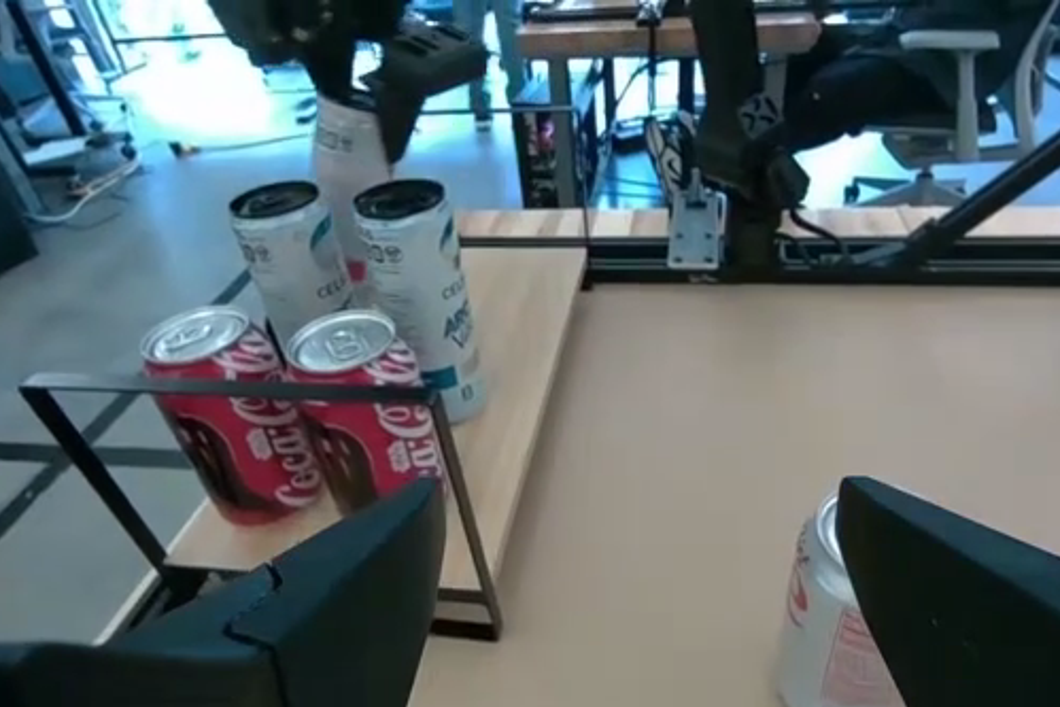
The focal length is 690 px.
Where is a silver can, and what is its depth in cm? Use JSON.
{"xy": [281, 215], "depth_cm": 40.5}
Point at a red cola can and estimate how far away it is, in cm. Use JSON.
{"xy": [238, 434], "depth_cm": 37.2}
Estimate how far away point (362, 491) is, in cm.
37.2
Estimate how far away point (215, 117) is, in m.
4.212
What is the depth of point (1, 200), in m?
2.850
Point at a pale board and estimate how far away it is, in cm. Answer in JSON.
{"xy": [521, 279], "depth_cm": 64.8}
